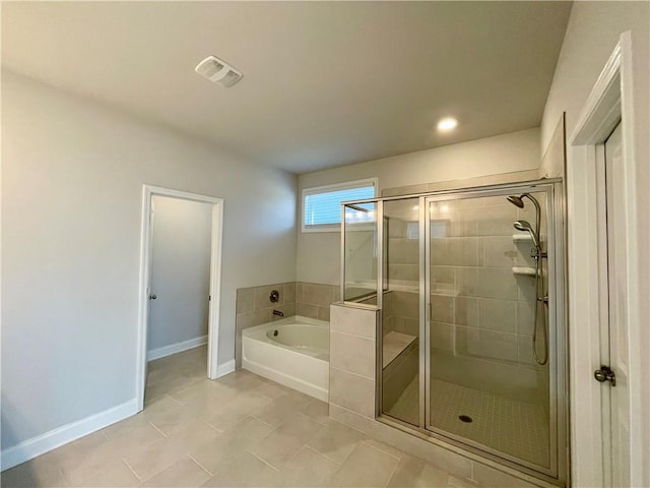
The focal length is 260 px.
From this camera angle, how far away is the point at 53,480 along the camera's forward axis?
1.64 m

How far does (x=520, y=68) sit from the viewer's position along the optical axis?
5.51ft

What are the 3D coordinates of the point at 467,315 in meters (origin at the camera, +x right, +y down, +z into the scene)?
(1.38, 0.69, 2.51)

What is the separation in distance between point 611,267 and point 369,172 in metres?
2.61

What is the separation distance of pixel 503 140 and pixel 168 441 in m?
3.99

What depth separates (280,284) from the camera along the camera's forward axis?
382 centimetres

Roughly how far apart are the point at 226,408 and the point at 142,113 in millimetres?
2777

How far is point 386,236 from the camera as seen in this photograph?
2.42 m

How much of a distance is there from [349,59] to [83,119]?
2.12 metres

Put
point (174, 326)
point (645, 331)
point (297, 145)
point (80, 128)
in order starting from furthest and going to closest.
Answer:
point (174, 326)
point (297, 145)
point (80, 128)
point (645, 331)

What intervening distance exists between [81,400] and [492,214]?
3.73 metres

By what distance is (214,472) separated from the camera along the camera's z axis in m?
1.72

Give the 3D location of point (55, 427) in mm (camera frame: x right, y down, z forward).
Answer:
(-2003, 1361, 1932)

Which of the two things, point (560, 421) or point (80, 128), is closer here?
point (560, 421)

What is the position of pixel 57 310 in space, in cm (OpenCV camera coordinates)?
(-200, 50, 195)

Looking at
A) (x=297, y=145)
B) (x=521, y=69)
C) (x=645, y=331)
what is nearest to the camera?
(x=645, y=331)

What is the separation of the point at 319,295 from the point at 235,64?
2.91 m

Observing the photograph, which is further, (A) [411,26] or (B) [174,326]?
(B) [174,326]

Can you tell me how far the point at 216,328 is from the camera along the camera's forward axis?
301 centimetres

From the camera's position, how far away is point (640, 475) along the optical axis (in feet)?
2.09

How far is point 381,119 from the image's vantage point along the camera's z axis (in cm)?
236

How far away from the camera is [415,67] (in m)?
1.68
